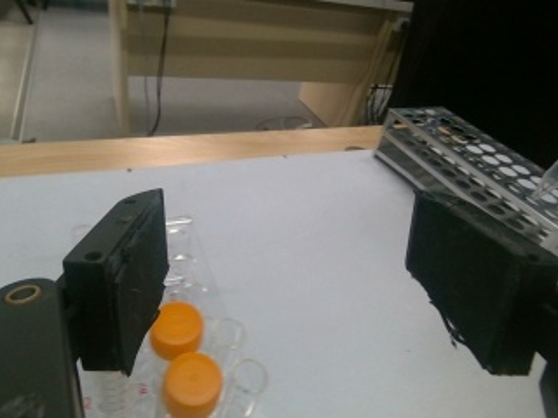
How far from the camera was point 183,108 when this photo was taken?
80.49 inches

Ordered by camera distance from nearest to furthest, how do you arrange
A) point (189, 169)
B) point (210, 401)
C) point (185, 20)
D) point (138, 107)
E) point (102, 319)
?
point (102, 319) → point (210, 401) → point (189, 169) → point (185, 20) → point (138, 107)

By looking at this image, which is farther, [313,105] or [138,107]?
[313,105]

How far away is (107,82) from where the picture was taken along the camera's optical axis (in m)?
2.107

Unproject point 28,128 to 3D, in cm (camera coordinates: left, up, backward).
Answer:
(112.1, 36.4, -160.2)

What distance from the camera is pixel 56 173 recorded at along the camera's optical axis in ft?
1.340

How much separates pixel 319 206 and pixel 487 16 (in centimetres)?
114.0

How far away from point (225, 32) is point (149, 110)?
1.630 ft

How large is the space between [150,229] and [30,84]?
2349 millimetres

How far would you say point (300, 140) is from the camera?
58.9cm

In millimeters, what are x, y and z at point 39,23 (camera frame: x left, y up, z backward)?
(1796, 1393, -2680)

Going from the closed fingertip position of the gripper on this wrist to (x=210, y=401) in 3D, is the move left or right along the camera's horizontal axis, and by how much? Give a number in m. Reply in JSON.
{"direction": "left", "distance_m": 0.024}

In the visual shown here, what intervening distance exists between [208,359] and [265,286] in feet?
0.626

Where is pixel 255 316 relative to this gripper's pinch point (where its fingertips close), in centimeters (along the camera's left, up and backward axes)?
(2.0, -8.3, -18.8)

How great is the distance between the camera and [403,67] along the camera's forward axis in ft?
5.029

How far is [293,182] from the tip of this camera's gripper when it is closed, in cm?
35.2

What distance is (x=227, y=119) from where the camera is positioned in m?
2.052

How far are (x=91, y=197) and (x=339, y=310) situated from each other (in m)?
0.258

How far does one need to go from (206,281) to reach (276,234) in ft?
0.312

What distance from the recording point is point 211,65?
151.0cm

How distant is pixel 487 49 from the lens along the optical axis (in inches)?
48.48

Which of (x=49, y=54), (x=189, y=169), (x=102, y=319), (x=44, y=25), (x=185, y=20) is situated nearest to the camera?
(x=102, y=319)

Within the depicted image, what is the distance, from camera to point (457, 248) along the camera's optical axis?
8.8 cm

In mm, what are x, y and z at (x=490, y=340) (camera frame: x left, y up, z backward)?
(-42, -26, -78)

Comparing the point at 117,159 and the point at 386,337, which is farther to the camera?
the point at 117,159

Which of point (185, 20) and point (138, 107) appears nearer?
point (185, 20)

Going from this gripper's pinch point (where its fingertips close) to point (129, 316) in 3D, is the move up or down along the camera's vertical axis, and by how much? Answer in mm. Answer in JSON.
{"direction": "down", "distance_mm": 19}
